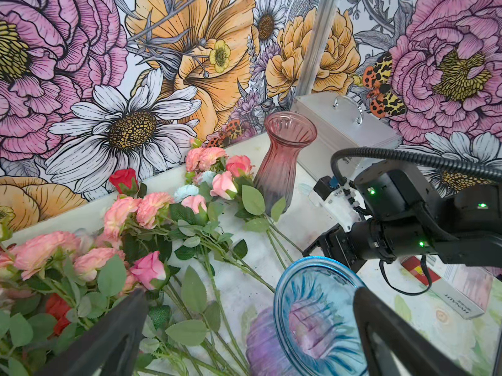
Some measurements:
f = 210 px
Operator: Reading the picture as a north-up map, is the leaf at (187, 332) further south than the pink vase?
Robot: yes
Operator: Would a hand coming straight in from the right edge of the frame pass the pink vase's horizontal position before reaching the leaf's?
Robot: yes
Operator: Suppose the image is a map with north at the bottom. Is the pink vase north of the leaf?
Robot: no
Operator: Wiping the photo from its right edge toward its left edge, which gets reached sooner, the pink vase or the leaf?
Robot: the pink vase
